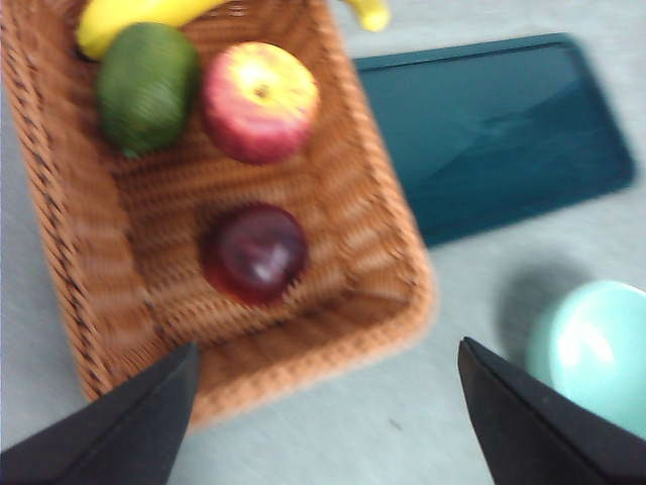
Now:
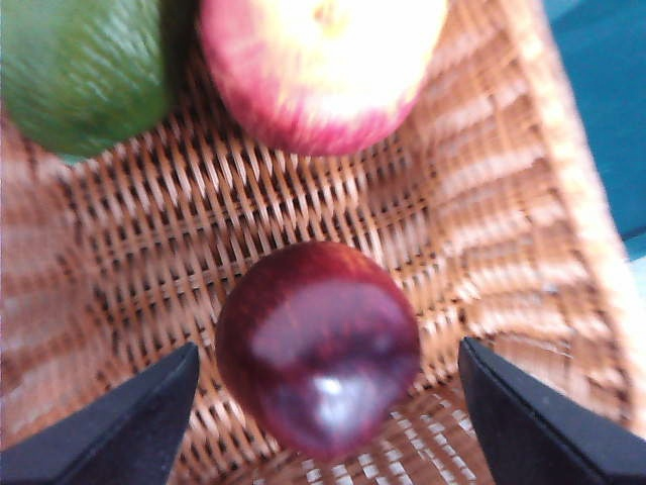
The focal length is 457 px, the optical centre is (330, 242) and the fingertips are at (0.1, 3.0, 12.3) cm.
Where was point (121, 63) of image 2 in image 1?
[163, 104]
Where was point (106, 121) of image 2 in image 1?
[151, 133]
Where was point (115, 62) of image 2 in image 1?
[161, 103]
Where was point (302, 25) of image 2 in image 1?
[250, 93]
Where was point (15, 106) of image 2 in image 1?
[109, 123]
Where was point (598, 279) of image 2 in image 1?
[398, 225]
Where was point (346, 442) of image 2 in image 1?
[272, 286]
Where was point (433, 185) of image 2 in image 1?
[321, 189]
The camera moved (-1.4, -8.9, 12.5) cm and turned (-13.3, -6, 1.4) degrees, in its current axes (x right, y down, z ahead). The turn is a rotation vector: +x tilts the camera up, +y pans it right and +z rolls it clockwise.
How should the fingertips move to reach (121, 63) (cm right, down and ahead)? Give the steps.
In image 1: (163, 104)
Lens distortion: small
Without the rotation = (163, 104) rotated by (13.3, 6, -1.4) degrees = (197, -12)
Disparity in x = 197 - 121 = 76 px
Pixels from centre = 197 - 330 = -133 px
Depth = (focal length × move right - pixels from centre × move ahead) / disparity = (457 × (-1.4) - (-133) × 12.5) / 76 = (-639.8 - (-1662.5)) / 76 = 1022.7 / 76 = 13.5 cm
Right of the camera = (x - centre x) × depth / focal length = (121 - 330) × 13.5 / 457 = -6.2 cm
Down from the camera = (y - centre y) × depth / focal length = (63 - 242) × 13.5 / 457 = -5.3 cm
Offset = (right, down, depth) - fingertips = (-6.2, -5.3, 13.5) - (0.1, 3.0, 12.3) = (-6.3, -8.3, 1.2) cm
Would the fingertips close on that exact spot? no
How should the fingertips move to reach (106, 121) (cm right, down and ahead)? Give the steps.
In image 1: (151, 133)
Lens distortion: small
Without the rotation = (151, 133) rotated by (13.3, 6, -1.4) degrees = (188, 23)
Disparity in y = 23 - 121 = -98 px
Pixels from centre = 23 - 242 = -219 px
Depth = (focal length × move down - pixels from centre × move ahead) / disparity = (457 × (-8.9) - (-219) × 12.5) / (-98) = (-4067.3 - (-2737.5)) / (-98) = -1329.8 / (-98) = 13.6 cm
Right of the camera = (x - centre x) × depth / focal length = (106 - 330) × 13.6 / 457 = -6.7 cm
Down from the camera = (y - centre y) × depth / focal length = (121 - 242) × 13.6 / 457 = -3.6 cm
Offset = (right, down, depth) - fingertips = (-6.7, -3.6, 13.6) - (0.1, 3.0, 12.3) = (-6.8, -6.6, 1.3) cm
Would the fingertips close on that exact spot? no
